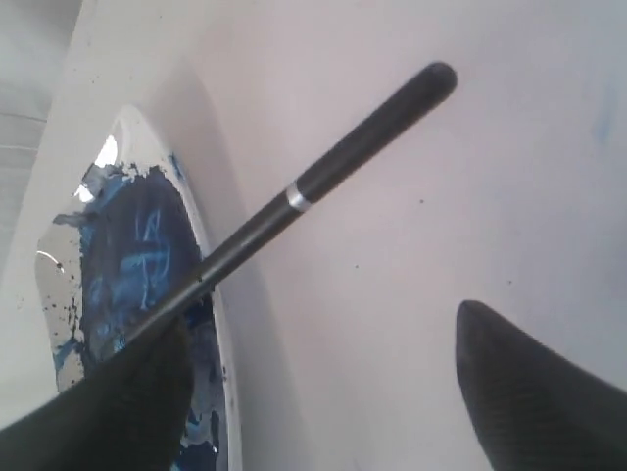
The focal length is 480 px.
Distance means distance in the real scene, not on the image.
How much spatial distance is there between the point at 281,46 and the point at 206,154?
0.242ft

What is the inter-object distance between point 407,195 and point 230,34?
13.6cm

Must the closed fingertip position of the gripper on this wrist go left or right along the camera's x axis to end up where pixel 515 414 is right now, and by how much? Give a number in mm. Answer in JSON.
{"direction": "right", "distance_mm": 35}

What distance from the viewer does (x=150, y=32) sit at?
0.31 meters

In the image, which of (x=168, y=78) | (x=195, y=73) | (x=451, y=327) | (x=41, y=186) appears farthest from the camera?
(x=41, y=186)

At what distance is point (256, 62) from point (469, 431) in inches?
6.78

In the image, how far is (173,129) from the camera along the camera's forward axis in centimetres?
28.2

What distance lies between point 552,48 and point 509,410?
0.301 feet

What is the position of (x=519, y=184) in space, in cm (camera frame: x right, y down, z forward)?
(5.7, -0.8, 13.3)

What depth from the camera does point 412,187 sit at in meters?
0.16

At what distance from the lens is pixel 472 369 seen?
10.8cm

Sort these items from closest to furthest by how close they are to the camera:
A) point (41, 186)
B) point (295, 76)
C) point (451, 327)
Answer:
point (451, 327) → point (295, 76) → point (41, 186)

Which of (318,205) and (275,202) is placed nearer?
(275,202)

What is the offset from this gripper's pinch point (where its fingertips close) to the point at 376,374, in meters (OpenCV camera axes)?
(0.021, 0.021, 0.047)

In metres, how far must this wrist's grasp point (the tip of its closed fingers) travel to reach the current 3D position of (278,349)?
0.09

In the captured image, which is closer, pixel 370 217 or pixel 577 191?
pixel 577 191

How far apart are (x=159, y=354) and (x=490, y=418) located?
6.9cm

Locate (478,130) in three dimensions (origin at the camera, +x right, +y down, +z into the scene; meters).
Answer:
(0.049, -0.025, 0.142)

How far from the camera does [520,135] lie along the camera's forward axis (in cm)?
13.3

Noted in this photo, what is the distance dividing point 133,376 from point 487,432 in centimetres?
7.3

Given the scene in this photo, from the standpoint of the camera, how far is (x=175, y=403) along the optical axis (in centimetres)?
10.8

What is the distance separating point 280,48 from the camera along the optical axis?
21.1 centimetres

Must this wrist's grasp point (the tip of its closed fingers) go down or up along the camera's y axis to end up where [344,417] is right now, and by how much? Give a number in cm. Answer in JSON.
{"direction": "down", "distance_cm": 4.1}

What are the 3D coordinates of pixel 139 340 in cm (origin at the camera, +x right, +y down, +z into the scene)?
(-3.6, 2.6, 10.2)

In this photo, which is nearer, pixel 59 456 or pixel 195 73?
pixel 59 456

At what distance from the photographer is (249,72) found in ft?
0.75

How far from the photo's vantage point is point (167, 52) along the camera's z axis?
29.1 centimetres
